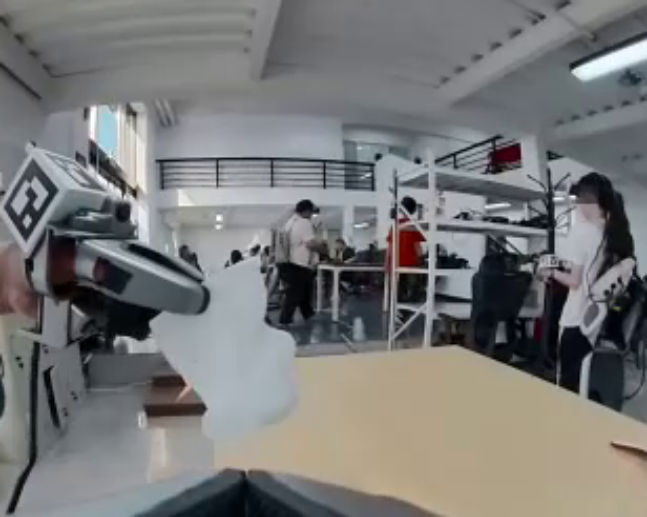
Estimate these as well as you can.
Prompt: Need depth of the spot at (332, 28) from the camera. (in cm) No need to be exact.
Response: 229 cm.

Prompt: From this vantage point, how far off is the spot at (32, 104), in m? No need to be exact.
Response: 1.91 m.

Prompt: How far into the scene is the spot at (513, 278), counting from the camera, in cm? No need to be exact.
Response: 216 cm.

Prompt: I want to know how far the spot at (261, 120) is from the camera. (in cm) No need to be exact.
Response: 481 cm.

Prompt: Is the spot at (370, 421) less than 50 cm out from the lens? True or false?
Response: False.

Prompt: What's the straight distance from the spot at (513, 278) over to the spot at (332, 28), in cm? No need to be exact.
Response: 222 cm.

